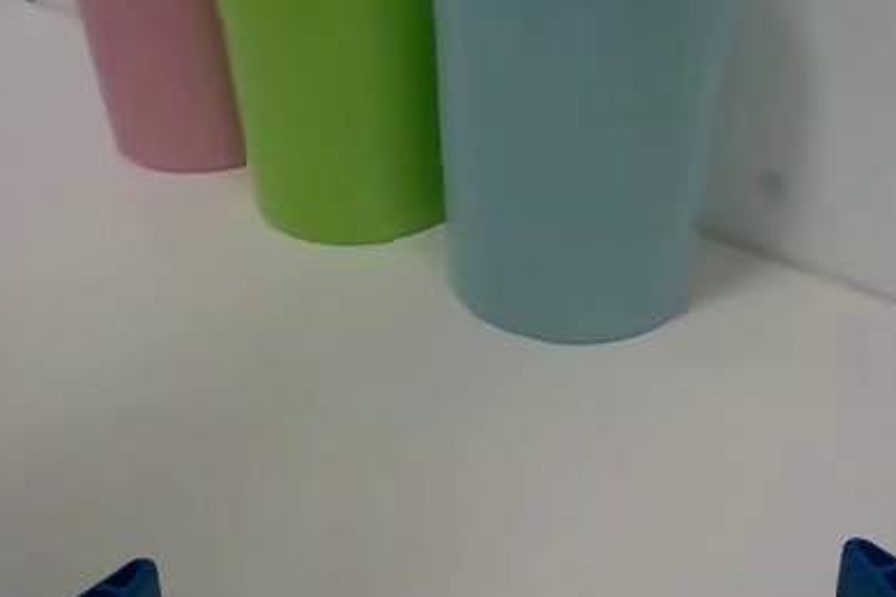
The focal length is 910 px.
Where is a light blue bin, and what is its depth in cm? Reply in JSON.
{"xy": [583, 49], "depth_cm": 40.8}
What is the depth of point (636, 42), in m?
0.406
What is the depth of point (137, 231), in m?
0.601
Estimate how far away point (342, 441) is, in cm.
44.3
